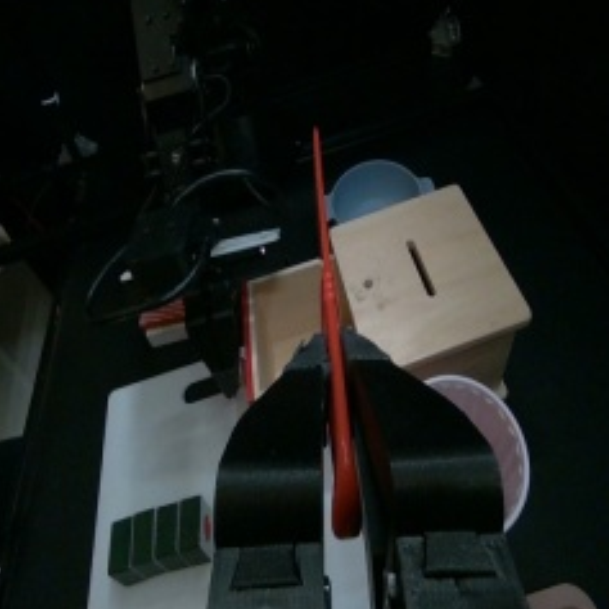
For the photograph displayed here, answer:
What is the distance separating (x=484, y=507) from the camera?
7.1 cm

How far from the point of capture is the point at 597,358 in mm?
445

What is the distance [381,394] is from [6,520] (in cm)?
52.0

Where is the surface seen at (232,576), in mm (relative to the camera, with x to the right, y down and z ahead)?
(-12, 35, 68)

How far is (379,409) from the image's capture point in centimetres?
8.8

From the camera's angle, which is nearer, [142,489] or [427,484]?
[427,484]

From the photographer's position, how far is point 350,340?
0.408ft

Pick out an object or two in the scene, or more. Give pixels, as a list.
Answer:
- pink plate (510, 453)

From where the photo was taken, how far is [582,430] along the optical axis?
410mm

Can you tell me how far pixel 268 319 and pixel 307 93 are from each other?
0.439 m

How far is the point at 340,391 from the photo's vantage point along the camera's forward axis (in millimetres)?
108

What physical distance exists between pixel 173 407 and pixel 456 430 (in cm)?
45.9

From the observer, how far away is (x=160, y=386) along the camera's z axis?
1.666 feet

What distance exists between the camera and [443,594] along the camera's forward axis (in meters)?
0.065

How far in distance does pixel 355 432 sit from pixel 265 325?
0.379m

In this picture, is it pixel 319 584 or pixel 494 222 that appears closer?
pixel 319 584

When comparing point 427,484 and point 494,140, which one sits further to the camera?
point 494,140

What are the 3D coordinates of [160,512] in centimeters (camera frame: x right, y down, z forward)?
(-14.1, 15.3, 39.4)
